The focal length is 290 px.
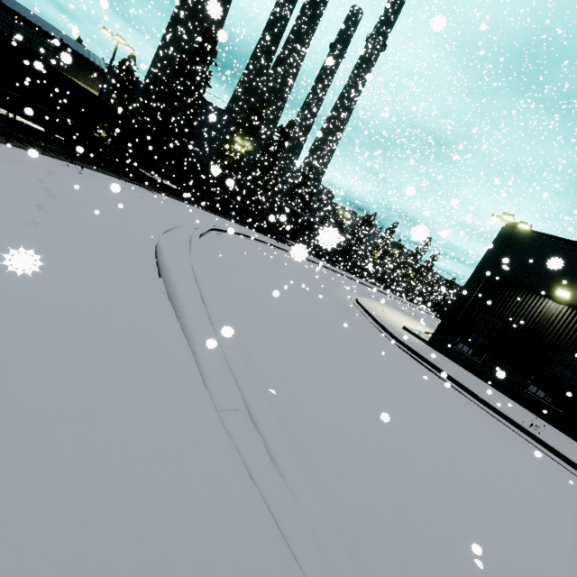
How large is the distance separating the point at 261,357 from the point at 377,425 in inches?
104

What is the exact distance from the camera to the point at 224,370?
4328 mm

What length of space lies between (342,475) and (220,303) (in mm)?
4822

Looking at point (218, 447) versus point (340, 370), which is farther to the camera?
point (340, 370)

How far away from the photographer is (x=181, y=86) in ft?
121

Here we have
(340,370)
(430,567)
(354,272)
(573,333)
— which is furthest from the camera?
(354,272)

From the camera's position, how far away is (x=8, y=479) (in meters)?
1.91

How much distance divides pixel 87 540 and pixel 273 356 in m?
4.50

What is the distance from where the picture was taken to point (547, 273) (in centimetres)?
1410

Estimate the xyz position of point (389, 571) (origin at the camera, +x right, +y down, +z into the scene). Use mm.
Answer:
(1023, 2876, 2936)

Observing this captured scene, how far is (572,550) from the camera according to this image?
4.93m

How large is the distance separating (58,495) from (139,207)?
13257mm

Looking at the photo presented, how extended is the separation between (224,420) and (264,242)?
26908mm

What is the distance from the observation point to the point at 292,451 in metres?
3.40

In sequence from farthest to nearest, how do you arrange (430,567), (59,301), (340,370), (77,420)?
(340,370) → (59,301) → (430,567) → (77,420)

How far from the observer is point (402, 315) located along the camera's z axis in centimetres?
2631

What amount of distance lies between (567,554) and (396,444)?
3053mm

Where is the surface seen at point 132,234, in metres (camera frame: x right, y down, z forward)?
(-4.62, -1.58, 8.52)

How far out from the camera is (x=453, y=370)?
45.1 feet

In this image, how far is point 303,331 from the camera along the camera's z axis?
887 cm

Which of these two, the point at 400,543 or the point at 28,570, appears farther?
the point at 400,543

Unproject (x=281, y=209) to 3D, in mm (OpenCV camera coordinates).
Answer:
(-901, -10510, 38438)
